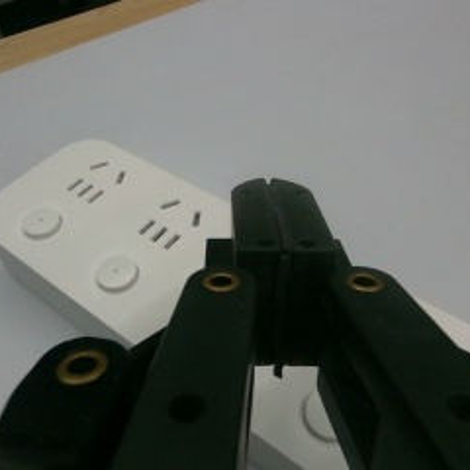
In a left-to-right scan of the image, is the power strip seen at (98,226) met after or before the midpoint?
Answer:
before
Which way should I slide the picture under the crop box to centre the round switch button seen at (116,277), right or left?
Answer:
right
